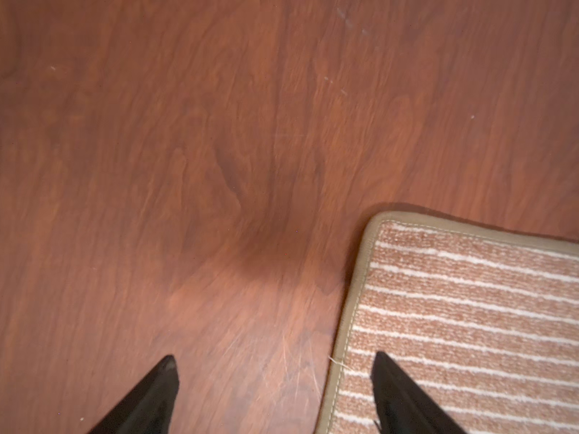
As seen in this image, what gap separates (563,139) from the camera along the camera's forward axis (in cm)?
16.6

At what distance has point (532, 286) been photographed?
166 millimetres

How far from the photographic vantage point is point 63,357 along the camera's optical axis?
0.138 meters

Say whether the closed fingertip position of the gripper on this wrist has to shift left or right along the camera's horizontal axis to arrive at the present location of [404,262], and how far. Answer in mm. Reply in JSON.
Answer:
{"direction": "right", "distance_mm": 77}

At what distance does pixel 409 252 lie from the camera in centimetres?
15.8

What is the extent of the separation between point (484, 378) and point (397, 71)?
0.193m

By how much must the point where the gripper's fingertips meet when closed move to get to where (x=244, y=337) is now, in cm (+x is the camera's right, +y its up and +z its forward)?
(-2.4, -1.8, 5.5)

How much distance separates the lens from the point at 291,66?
5.83 inches

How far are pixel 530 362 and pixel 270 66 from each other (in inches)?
9.64

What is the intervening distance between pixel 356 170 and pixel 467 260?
3.56 inches

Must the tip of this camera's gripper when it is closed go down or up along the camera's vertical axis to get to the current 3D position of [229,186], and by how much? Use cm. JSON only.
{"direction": "up", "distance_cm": 6.9}

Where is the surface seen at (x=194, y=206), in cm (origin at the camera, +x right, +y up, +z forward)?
(-5.8, 0.6, 14.4)

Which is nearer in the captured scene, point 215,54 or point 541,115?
point 215,54

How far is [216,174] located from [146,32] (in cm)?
8.7

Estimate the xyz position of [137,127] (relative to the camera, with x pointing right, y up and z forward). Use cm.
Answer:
(-9.0, 4.9, 14.0)

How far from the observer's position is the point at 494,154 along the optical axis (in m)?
0.162

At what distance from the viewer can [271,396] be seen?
0.498ft

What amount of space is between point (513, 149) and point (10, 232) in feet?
1.020

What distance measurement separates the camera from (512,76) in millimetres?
162

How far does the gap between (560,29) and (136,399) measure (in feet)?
0.926

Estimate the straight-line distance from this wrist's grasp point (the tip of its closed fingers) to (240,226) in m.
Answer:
0.075

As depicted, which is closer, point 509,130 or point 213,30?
point 213,30

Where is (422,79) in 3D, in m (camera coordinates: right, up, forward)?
(0.082, 0.080, 0.157)

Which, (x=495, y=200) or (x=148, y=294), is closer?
(x=148, y=294)

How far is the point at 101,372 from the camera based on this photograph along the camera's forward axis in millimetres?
141
